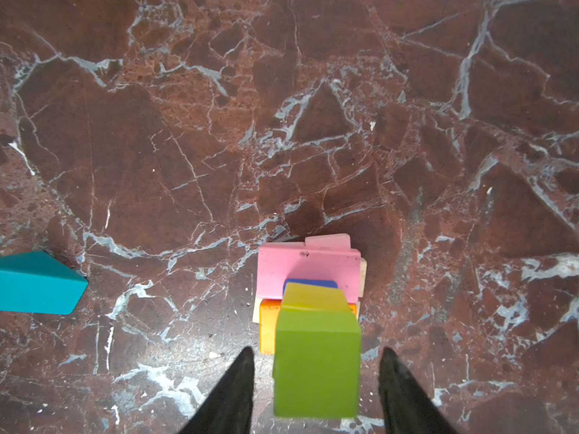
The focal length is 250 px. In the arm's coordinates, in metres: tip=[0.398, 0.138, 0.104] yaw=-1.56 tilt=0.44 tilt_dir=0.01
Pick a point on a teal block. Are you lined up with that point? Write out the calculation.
Teal block: pixel (25, 282)
Spot straight below the gripper: (311, 358)
Offset right in the picture ≈ -0.191 m
Offset up in the picture ≈ 0.009 m
Picture right, in the arm's axes = (cos(yaw), sin(yaw)) = (cos(-1.56), sin(-1.56)) = (0.011, -1.000)
Picture up, in the arm's axes = (-sin(yaw), cos(yaw)) = (1.000, 0.011)
Move = offset right × picture right + offset up × picture up = -0.191 × (0.011, -1.000) + 0.009 × (1.000, 0.011) = (0.007, 0.191) m
New position = tip + move = (0.398, 0.138) + (0.007, 0.191) = (0.405, 0.329) m
Distance to move = √(0.007² + 0.191²) = 0.191 m
Lined up (within 0.02 m)? 0.191 ≥ 0.02, so no
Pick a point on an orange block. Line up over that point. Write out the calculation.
Orange block: pixel (269, 305)
Spot straight below the gripper: (311, 358)
Offset right in the picture ≈ -0.026 m
Offset up in the picture ≈ 0.001 m
Picture right, in the arm's axes = (cos(yaw), sin(yaw)) = (cos(-1.56), sin(-1.56)) = (0.011, -1.000)
Picture up, in the arm's axes = (-sin(yaw), cos(yaw)) = (1.000, 0.011)
Move = offset right × picture right + offset up × picture up = -0.026 × (0.011, -1.000) + 0.001 × (1.000, 0.011) = (0.001, 0.026) m
New position = tip + move = (0.398, 0.138) + (0.001, 0.026) = (0.399, 0.164) m
Distance to move = √(0.001² + 0.026²) = 0.026 m
Lined up to begin with (within 0.02 m)? 0.026 ≥ 0.02, so no
